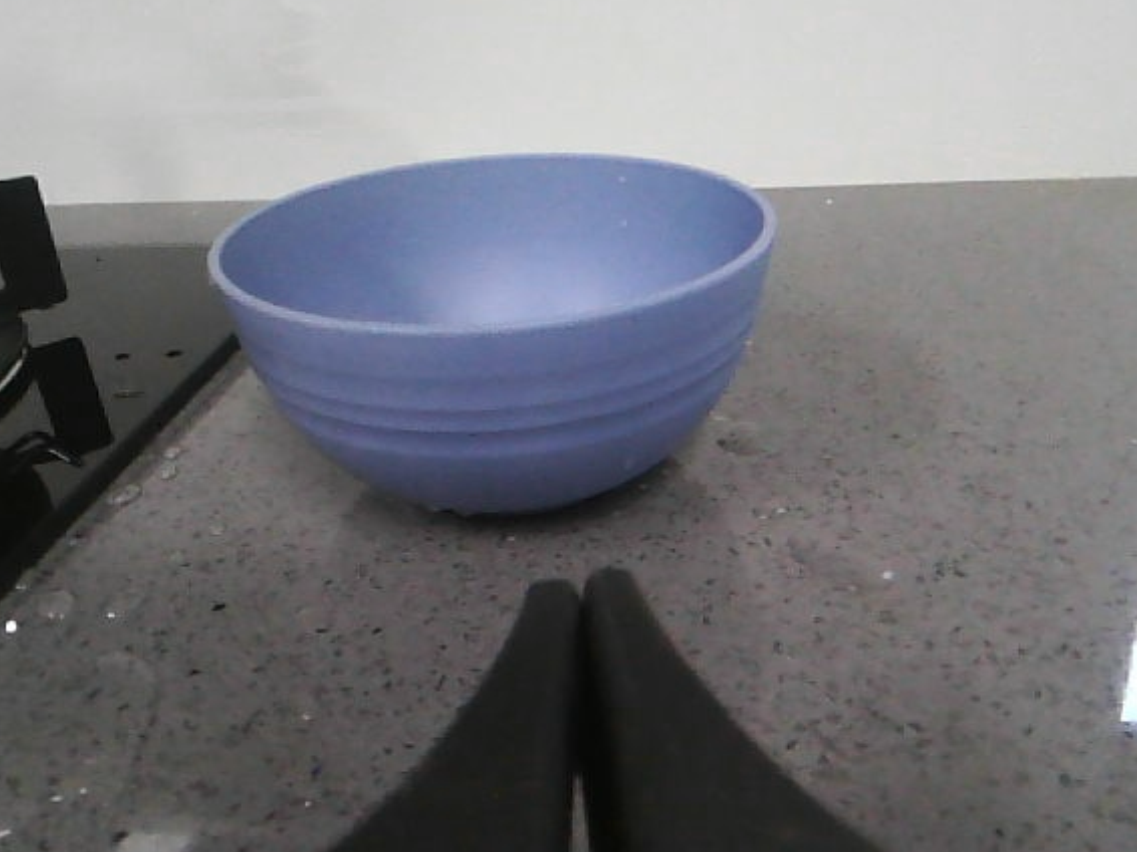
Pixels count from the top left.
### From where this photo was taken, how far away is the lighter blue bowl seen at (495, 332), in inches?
roughly 8.0 in

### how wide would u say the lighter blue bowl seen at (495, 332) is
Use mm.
roughly 124 mm

